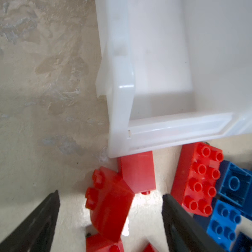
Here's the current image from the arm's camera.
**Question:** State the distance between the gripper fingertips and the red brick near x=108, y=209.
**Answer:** 1.1 cm

